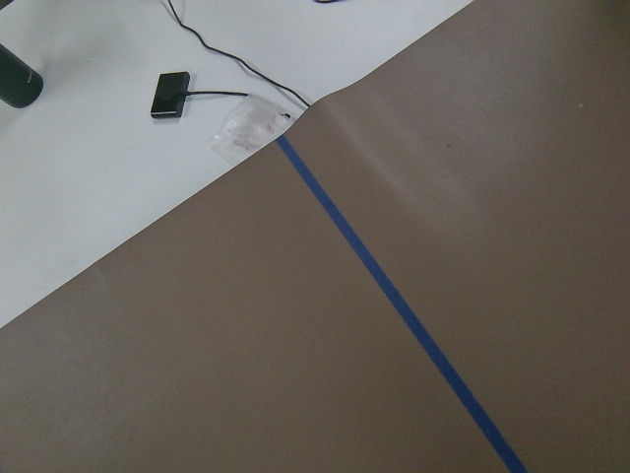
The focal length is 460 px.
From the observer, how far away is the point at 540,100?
386 millimetres

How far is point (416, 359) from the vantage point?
352mm

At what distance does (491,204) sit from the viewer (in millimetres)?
368

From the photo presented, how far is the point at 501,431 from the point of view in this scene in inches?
12.59

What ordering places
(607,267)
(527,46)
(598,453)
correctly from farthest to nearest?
(527,46), (607,267), (598,453)

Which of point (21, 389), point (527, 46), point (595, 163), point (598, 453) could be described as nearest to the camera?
point (598, 453)

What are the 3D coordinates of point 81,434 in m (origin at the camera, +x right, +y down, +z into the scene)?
(-0.211, 0.177, 0.411)

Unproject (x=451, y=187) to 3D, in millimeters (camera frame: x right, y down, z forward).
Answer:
(114, -42, 382)

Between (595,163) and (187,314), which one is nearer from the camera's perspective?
(595,163)

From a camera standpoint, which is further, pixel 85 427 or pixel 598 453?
pixel 85 427

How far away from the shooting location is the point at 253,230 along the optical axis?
0.421 m

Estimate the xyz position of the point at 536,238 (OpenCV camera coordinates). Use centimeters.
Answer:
(17.0, 0.0, 35.1)

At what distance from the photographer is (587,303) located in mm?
329

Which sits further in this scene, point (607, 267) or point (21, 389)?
point (21, 389)

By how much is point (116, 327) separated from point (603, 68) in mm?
488

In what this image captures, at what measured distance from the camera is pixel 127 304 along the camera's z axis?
43.5cm

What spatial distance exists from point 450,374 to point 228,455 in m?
0.188

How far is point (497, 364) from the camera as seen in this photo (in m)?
0.334

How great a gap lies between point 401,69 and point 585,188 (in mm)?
192

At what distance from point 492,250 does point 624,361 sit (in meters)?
0.114

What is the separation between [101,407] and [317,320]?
0.706 ft

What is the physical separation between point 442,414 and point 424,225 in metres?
0.147

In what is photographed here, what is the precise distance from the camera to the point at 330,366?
0.370 meters
